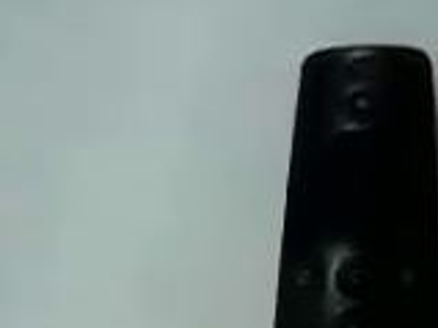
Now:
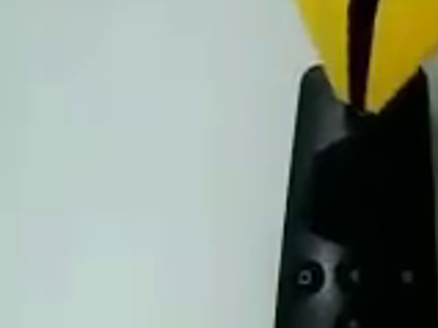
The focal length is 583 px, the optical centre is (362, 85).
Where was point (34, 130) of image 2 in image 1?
[141, 74]
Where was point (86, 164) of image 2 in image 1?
[197, 121]
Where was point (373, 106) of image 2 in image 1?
moved
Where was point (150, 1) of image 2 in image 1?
out of view
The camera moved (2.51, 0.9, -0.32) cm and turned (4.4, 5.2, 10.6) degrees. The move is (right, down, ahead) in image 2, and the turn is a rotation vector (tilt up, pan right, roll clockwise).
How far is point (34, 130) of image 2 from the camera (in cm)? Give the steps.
Same point in image 1: (141, 74)
Lens distortion: too large to triangulate
Depth ≈ 17.1 cm
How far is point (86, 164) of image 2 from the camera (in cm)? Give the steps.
Same point in image 1: (197, 121)
Lens distortion: too large to triangulate
Depth ≈ 16.4 cm
